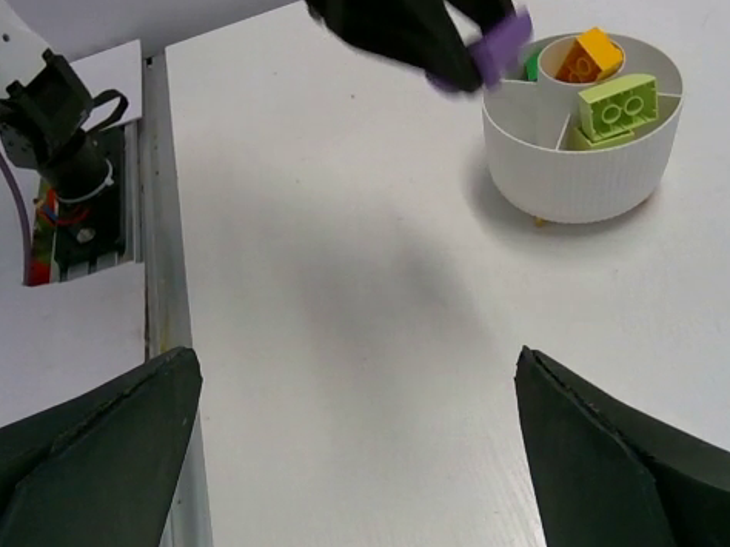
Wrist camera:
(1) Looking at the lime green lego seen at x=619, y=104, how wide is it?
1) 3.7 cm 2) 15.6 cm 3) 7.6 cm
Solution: 1
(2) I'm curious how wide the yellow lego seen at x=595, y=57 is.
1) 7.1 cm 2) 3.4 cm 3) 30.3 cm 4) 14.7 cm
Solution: 2
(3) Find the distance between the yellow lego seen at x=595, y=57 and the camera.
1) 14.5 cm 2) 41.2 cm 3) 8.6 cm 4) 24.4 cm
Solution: 2
